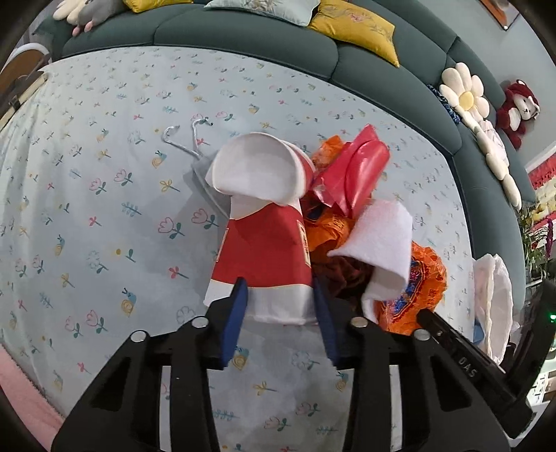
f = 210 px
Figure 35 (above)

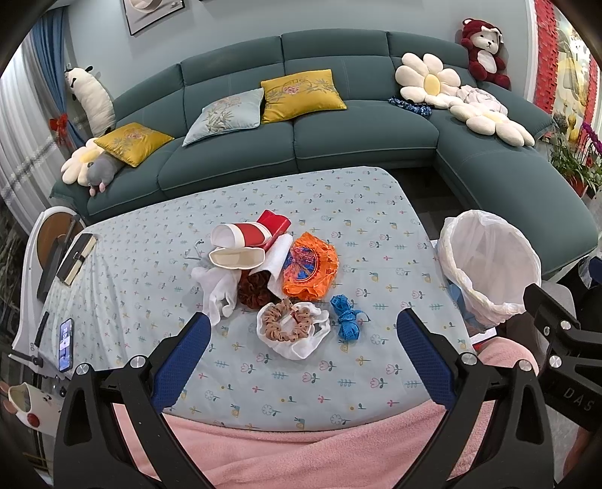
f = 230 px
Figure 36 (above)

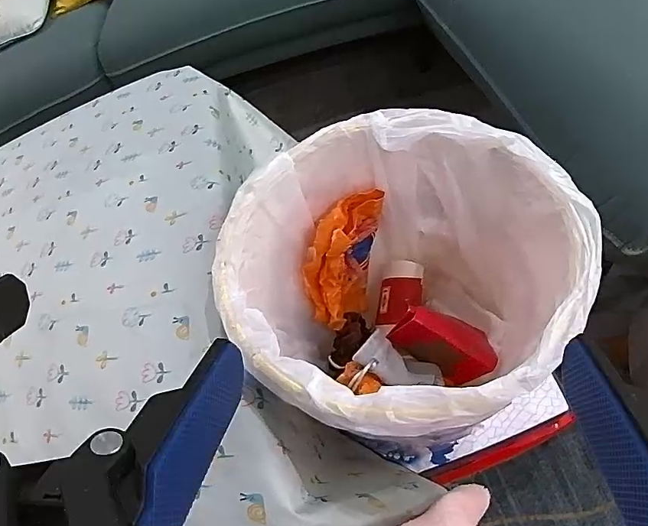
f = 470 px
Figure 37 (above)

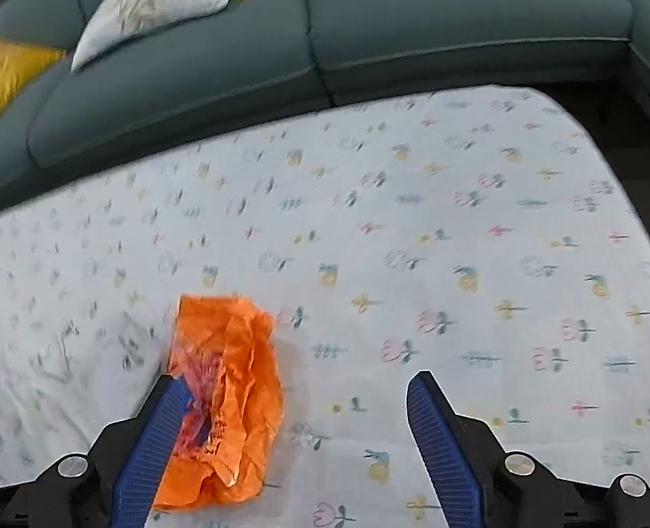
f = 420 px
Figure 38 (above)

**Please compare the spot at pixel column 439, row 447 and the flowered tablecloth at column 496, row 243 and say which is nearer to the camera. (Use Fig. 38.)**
spot at pixel column 439, row 447

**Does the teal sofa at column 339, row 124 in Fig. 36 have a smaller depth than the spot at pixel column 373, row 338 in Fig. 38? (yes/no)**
No.

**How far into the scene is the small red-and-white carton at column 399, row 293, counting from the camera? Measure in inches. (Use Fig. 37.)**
18

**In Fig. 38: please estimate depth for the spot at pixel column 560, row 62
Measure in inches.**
28

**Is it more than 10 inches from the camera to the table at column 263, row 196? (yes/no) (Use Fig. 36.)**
Yes.

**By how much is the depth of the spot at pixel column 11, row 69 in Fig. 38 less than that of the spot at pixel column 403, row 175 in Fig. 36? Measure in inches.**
14

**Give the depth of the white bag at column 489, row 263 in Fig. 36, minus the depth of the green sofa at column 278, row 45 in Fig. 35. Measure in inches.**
-3

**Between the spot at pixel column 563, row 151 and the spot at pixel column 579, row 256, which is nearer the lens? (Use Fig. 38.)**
spot at pixel column 579, row 256

